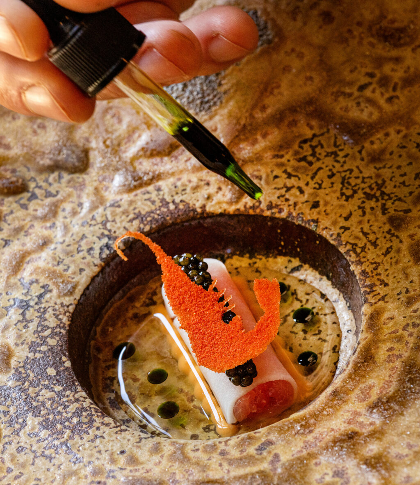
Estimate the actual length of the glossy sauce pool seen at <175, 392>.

8.7 centimetres

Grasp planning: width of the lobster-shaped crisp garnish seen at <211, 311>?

3.0 centimetres

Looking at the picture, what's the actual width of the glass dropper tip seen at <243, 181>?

0.4 centimetres

